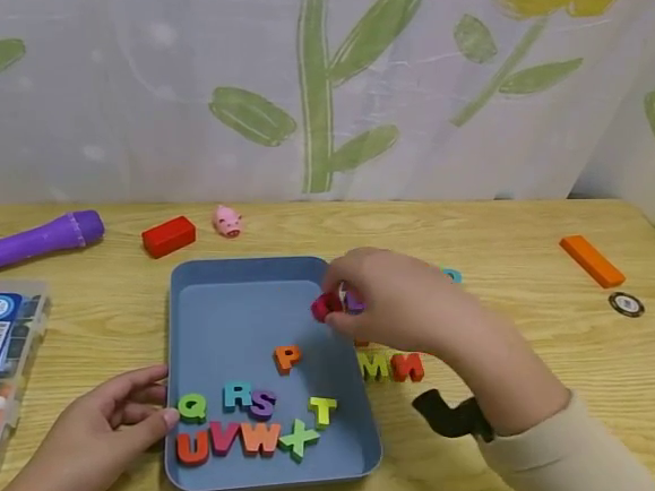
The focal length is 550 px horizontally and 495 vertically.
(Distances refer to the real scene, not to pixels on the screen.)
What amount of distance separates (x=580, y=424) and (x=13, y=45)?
609 mm

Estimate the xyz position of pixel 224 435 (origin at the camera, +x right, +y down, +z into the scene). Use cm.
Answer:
(-9.5, 19.2, 51.0)

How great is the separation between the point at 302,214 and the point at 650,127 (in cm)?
51.1

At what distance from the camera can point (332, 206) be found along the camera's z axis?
793 mm

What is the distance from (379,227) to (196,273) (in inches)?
10.34

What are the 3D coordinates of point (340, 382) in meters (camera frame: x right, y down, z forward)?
(0.013, 0.154, 0.575)

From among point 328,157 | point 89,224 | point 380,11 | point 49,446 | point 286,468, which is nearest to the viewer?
point 49,446

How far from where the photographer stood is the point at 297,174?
2.401 ft

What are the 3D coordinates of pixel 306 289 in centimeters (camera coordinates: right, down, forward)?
(-2.6, 5.8, 66.6)

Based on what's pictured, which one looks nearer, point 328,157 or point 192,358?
point 192,358

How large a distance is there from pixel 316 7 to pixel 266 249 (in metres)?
0.33

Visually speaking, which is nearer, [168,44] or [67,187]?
[168,44]

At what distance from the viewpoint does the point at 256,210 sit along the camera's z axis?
2.498 feet

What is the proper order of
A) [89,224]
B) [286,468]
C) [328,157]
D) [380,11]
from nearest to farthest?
1. [286,468]
2. [380,11]
3. [89,224]
4. [328,157]

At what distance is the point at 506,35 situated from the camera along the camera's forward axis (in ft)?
2.01

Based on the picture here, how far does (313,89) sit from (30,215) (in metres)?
0.41

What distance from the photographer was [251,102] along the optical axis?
1.995ft

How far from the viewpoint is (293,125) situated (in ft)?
2.15

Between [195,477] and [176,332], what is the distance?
0.17 meters

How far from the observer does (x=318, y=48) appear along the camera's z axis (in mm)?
570

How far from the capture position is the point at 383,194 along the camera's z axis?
81.6 cm

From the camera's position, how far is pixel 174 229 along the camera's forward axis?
67.0cm

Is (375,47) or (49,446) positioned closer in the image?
(49,446)
